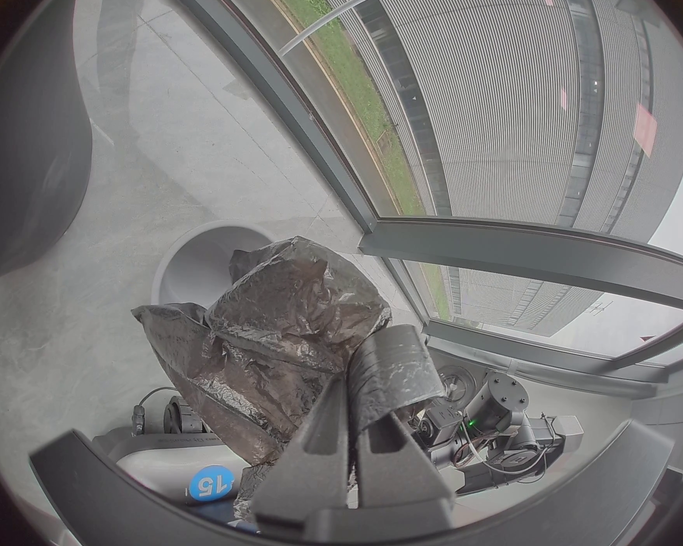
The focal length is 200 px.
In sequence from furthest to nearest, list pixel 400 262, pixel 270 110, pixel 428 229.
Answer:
pixel 400 262, pixel 428 229, pixel 270 110

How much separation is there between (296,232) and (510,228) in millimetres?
721

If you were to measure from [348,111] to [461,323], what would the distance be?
1934 millimetres

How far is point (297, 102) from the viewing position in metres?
0.468

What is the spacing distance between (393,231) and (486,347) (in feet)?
5.392

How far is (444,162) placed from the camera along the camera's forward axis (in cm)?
48.7

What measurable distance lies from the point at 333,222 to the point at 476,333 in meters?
1.774

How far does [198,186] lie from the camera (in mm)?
383

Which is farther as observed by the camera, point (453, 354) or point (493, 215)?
point (453, 354)

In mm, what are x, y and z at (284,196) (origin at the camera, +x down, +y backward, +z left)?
(-228, -566, 170)

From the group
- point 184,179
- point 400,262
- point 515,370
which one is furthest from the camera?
point 515,370

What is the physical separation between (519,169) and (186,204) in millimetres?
818

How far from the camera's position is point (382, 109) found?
0.428 metres

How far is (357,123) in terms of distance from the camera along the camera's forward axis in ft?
1.644

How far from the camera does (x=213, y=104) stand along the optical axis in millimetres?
346

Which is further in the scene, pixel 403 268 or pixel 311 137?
pixel 403 268

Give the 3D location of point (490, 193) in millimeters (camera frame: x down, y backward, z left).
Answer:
(-240, -493, -448)

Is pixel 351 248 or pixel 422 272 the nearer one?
pixel 351 248

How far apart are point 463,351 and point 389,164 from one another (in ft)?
6.762

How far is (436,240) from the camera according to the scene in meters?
0.685

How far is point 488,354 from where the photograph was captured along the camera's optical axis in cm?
168.0

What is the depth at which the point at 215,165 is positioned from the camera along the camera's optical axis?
1.313 feet

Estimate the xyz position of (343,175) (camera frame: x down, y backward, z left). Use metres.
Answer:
(-0.345, -0.667, -0.005)
